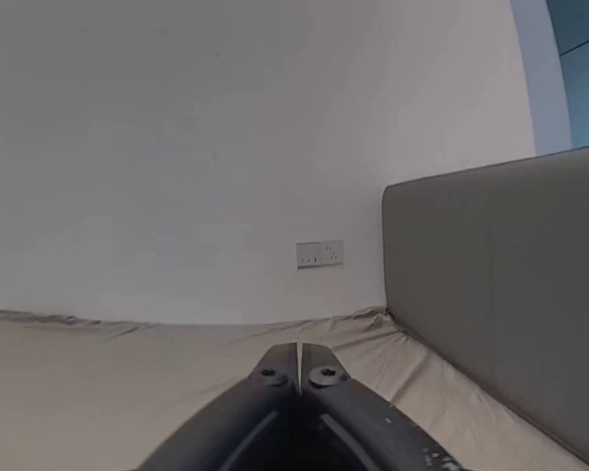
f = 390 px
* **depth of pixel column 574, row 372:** 0.48 m
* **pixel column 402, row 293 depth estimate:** 1.26 m
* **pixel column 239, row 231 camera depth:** 1.44 m
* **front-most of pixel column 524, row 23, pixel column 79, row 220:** pixel column 524, row 23
